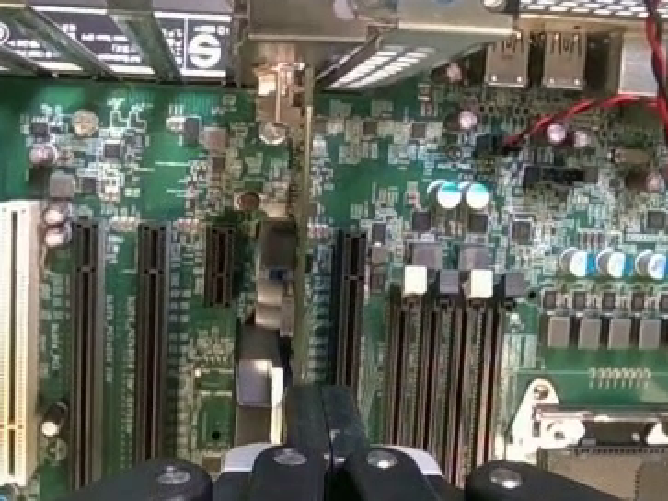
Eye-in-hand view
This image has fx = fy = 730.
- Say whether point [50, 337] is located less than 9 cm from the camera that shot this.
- No.
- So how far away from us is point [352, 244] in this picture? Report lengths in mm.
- Point [352, 244] sits about 230 mm away.
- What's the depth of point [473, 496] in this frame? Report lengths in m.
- The depth is 0.107 m.
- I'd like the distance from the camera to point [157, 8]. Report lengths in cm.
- Approximately 11.5 cm.
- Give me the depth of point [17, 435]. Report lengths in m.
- Depth: 0.213 m.
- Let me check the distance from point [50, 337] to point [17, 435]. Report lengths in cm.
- About 3.1 cm apart.
